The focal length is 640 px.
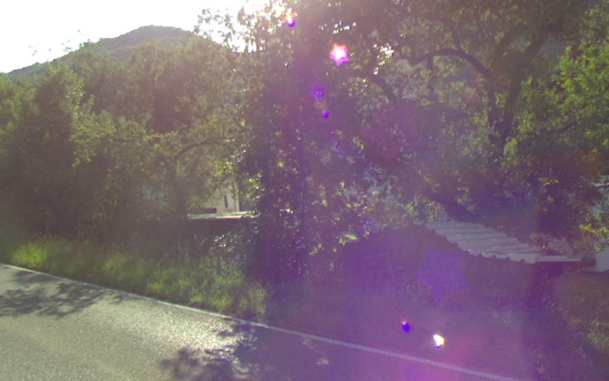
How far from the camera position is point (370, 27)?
353 inches

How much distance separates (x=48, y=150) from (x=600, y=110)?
45.2ft

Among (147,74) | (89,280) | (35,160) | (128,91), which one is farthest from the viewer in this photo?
(128,91)

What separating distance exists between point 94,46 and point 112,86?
1.60 m

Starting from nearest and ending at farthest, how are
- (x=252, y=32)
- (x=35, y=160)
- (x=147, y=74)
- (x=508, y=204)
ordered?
(x=508, y=204), (x=252, y=32), (x=35, y=160), (x=147, y=74)

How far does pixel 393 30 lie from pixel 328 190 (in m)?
2.46

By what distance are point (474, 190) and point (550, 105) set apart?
2025 mm

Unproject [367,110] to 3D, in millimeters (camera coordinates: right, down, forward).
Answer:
(973, -1181, 9664)

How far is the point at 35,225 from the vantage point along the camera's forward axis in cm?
1686

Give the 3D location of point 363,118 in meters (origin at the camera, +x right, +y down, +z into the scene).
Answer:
(0.90, -1.06, 9.61)

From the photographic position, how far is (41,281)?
971 cm

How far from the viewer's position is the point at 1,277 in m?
10.2

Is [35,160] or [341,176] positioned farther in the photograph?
[35,160]

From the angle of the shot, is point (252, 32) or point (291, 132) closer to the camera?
point (291, 132)

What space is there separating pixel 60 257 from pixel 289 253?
4656 millimetres

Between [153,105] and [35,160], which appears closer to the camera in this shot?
[35,160]

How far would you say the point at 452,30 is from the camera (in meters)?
10.2

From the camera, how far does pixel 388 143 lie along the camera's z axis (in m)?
8.74

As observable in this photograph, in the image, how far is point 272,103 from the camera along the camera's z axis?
29.8 feet

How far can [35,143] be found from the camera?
1770cm

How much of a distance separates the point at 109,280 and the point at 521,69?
7.96 metres

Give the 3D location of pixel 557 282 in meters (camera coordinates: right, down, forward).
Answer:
(3.31, 1.16, 8.22)

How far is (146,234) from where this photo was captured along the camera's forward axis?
45.2 ft
